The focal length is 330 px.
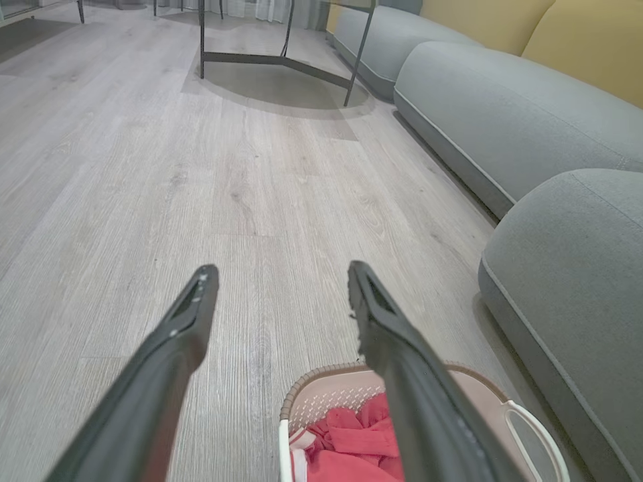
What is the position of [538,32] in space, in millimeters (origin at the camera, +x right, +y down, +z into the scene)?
(1079, -1040, 1639)

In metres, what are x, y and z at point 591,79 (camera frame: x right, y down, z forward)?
(1.125, -0.676, 1.392)

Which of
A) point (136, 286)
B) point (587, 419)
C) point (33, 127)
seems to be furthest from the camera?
point (33, 127)

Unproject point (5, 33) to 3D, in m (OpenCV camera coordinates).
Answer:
(-1.722, -1.137, 1.512)

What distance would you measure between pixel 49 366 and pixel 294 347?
0.388 m

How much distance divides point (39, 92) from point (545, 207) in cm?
160.7

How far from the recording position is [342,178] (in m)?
1.080

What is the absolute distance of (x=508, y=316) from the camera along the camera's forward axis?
0.638 meters

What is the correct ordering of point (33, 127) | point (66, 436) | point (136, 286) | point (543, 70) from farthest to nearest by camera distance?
point (543, 70) > point (33, 127) > point (136, 286) > point (66, 436)

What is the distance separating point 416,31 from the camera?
164.6 cm

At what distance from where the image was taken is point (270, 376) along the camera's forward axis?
534 millimetres

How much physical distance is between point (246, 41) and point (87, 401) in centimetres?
258.6

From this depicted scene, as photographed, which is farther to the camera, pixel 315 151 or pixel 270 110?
pixel 270 110

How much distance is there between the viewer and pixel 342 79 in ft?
5.333

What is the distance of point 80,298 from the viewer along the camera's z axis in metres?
0.551

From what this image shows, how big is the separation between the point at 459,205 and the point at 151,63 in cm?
160.9

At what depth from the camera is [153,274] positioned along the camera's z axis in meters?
0.628

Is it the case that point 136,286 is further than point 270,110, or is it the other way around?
point 270,110

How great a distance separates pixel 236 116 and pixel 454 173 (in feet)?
2.910

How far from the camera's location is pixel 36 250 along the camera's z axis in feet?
1.977

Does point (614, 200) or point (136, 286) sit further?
point (136, 286)

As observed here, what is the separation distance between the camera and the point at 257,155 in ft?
3.538

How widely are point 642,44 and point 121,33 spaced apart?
2610mm
